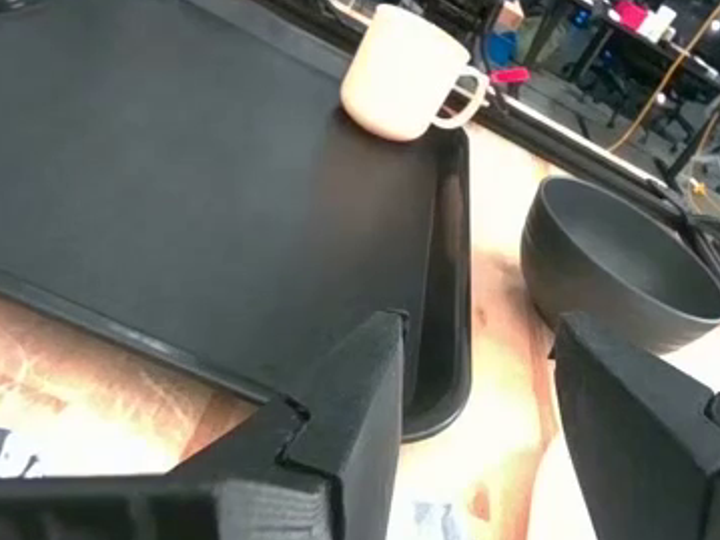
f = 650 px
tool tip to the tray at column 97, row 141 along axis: 268 mm
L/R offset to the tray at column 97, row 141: left by 200 mm
